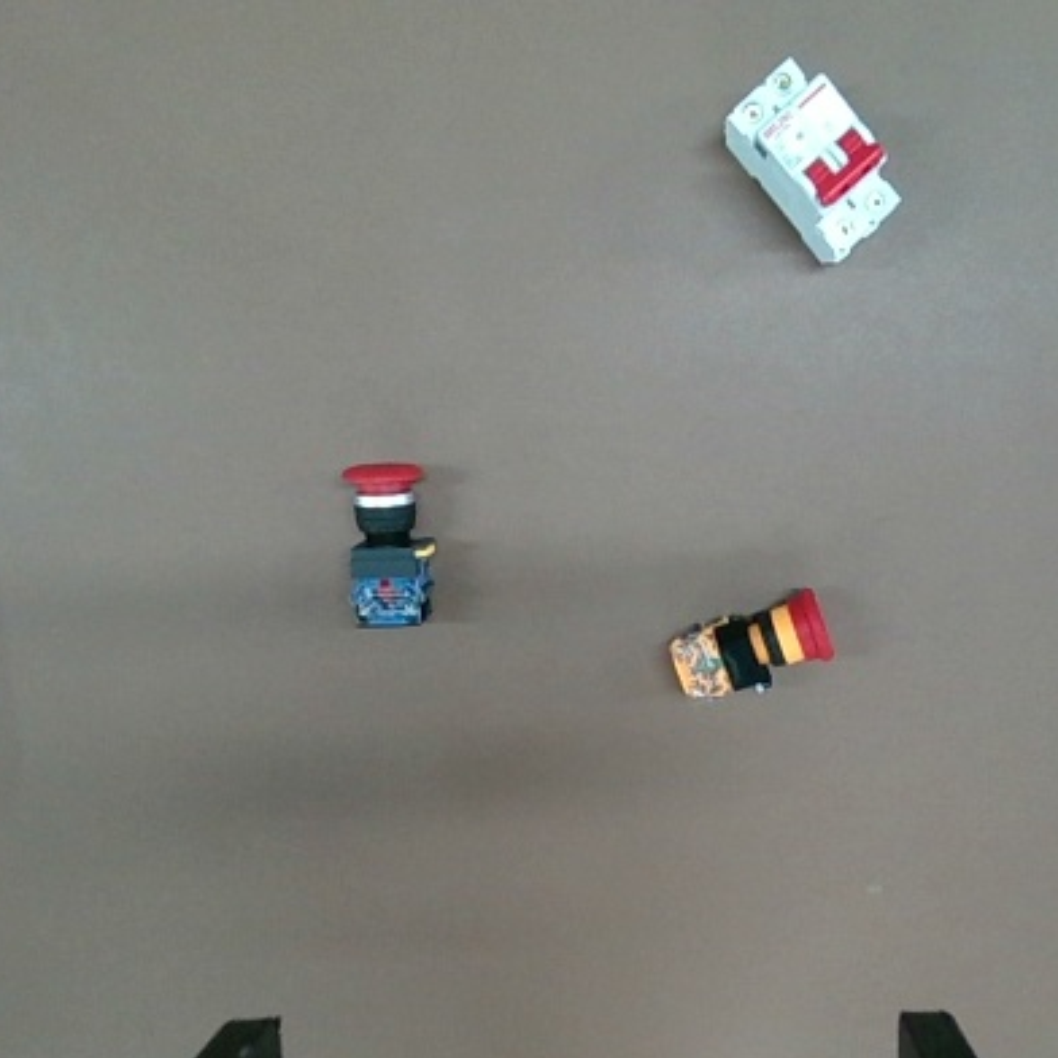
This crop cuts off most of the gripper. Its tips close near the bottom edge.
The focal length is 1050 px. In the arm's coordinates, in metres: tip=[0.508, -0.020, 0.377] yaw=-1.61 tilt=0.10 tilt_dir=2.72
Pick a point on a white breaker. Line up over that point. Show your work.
White breaker: at (794, 133)
Going straight down, the gripper lands at: (659, 613)
Offset right in the picture ≈ 0.060 m
Offset up in the picture ≈ 0.213 m
Picture right, in the arm's axes = (cos(yaw), sin(yaw)) = (cos(-1.61), sin(-1.61)) = (-0.039, -0.999)
Picture up, in the arm's axes = (-sin(yaw), cos(yaw)) = (0.999, -0.039)
Move = offset right · picture right + offset up · picture up = 0.060 · (-0.039, -0.999) + 0.213 · (0.999, -0.039) = (0.210, -0.068) m
New position = tip + move = (0.508, -0.020) + (0.210, -0.068) = (0.718, -0.088) m
Length of the move = √(0.210² + (-0.068)²) = 0.221 m
Lined up before moving (within 0.02 m)? 0.221 ≥ 0.02, so no
